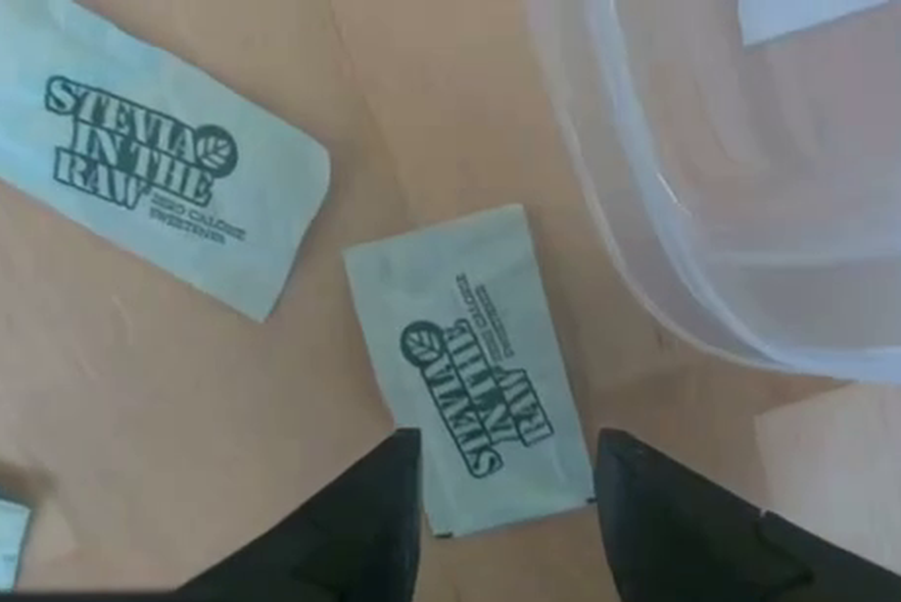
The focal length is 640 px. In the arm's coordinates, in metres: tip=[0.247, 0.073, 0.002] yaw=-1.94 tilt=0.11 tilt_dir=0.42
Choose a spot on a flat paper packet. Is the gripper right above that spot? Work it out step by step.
Flat paper packet: pixel (474, 369)
Where the gripper would land: (517, 432)
Gap right in the image ≈ -0.008 m
Gap up in the image ≈ 0.013 m
Image right, in the arm's axes = (cos(yaw), sin(yaw)) = (cos(-1.94), sin(-1.94)) = (-0.361, -0.933)
Image up, in the arm's axes = (-sin(yaw), cos(yaw)) = (0.933, -0.361)
Move = gap right * image right + gap up * image up = -0.008 * (-0.361, -0.933) + 0.013 * (0.933, -0.361) = (0.015, 0.003) m
Goal = tip + move = (0.247, 0.073) + (0.015, 0.003) = (0.262, 0.076) m
Distance to move = sqrt(0.015^2 + 0.003^2) = 0.015 m
Lined up (within 0.02 m)? 0.015 < 0.02, so yes
